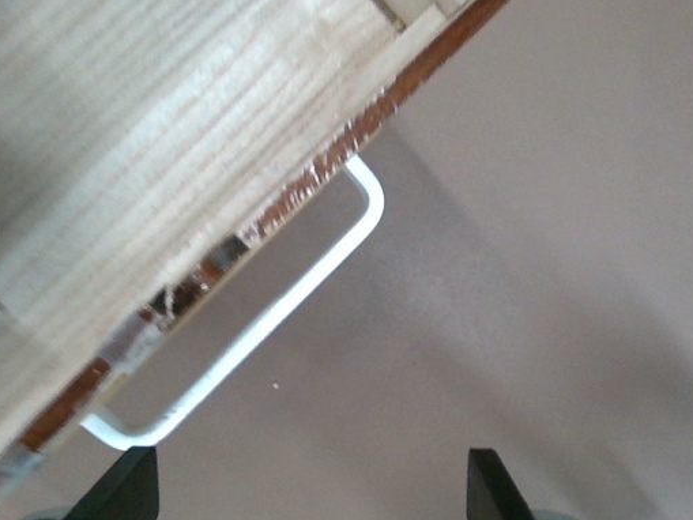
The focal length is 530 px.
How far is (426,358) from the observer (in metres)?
0.406

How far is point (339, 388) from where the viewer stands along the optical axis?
0.396 m

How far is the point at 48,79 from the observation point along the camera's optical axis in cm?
23.5

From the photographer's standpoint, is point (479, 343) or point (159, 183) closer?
point (159, 183)

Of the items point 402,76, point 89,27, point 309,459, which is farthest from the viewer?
point 309,459

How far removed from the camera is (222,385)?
38.2 centimetres

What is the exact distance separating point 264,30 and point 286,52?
14 mm

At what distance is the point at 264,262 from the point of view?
1.253 ft

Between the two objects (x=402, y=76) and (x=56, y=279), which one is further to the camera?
(x=56, y=279)

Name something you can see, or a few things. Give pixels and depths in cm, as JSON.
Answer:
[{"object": "handle", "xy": [253, 332], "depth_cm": 22.7}]

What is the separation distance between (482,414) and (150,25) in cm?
35.0

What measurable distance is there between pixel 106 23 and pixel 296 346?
238mm

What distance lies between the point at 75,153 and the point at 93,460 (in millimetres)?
239

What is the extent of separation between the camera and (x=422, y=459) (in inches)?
16.15

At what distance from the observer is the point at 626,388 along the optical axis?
43.6 centimetres

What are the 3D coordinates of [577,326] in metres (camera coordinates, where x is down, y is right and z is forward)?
(0.054, 0.188, 0.425)

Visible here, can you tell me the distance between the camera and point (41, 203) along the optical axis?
239 mm

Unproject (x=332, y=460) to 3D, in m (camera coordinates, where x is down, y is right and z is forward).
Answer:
(0.154, -0.010, 0.398)
